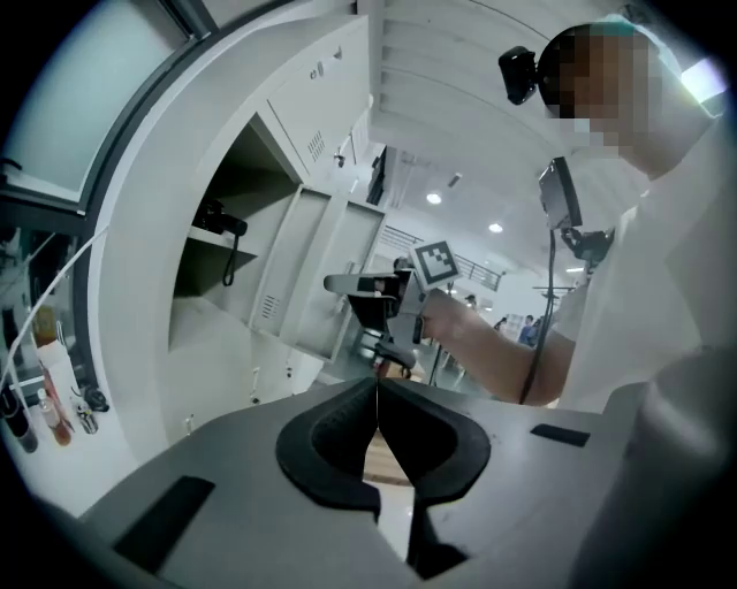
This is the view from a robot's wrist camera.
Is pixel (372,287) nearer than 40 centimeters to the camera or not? Yes
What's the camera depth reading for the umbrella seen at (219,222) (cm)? 29.2 centimeters
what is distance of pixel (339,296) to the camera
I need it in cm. 42.5 centimeters
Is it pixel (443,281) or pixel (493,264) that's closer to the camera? Pixel (443,281)
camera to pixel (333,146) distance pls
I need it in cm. 44.2 centimeters
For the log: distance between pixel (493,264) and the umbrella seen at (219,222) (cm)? 679.2 centimeters
